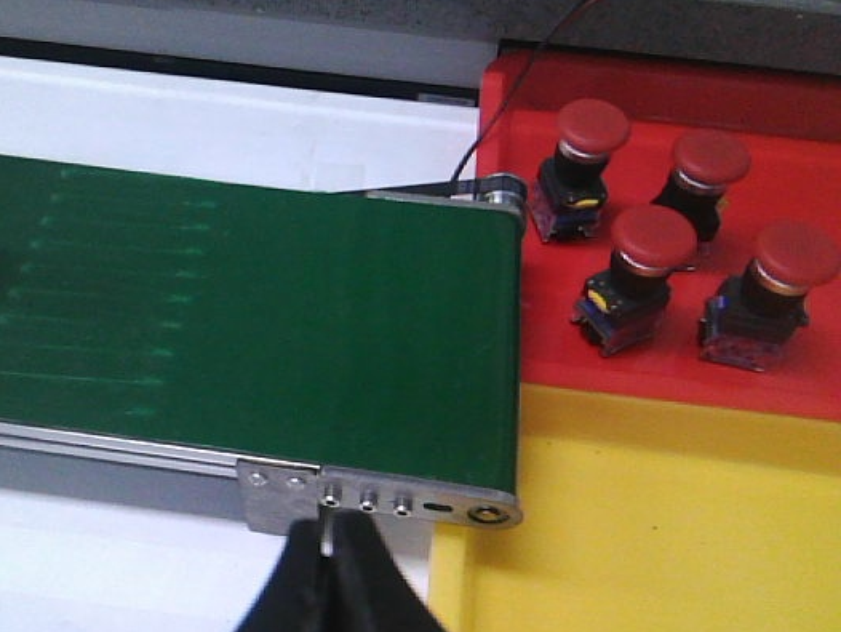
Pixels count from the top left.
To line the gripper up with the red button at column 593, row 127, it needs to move 132mm right.
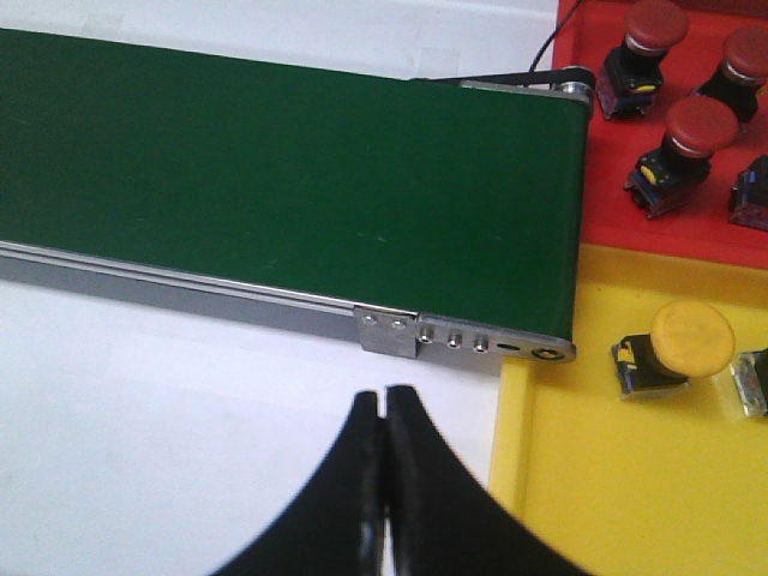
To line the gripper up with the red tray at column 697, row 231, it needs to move 201mm right.
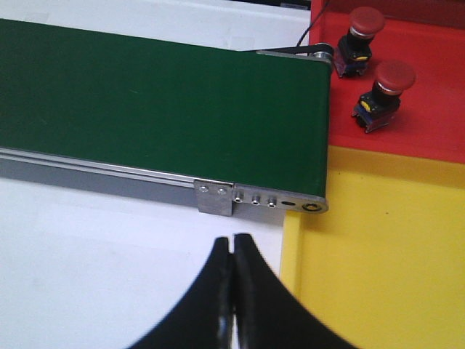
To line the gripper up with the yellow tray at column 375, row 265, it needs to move 131mm right.
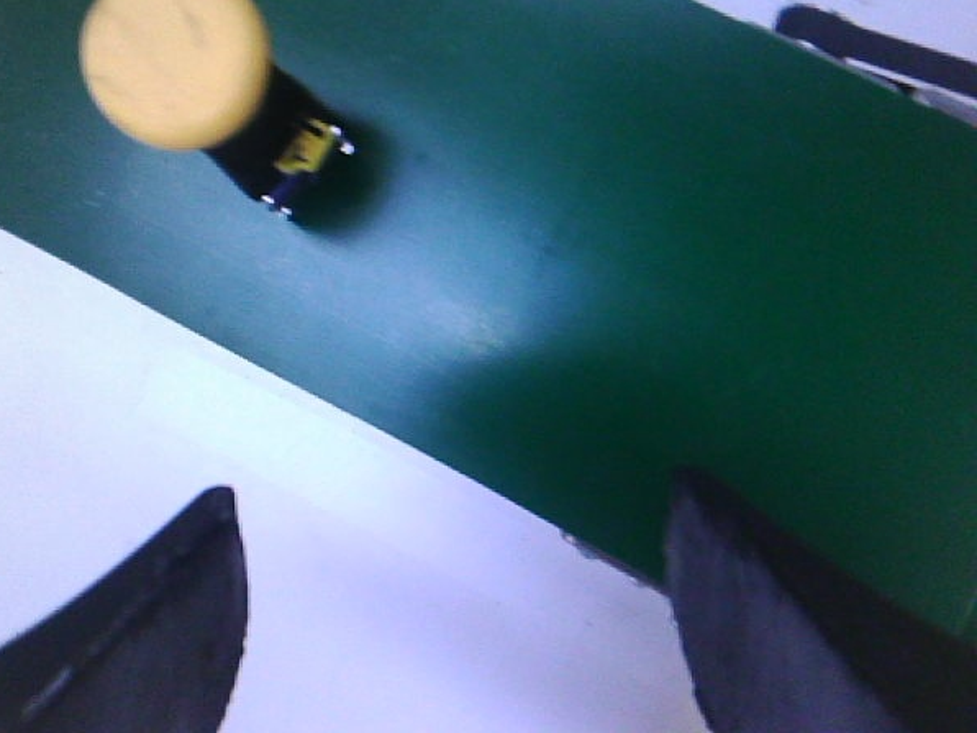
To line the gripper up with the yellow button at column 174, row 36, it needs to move 39mm left.
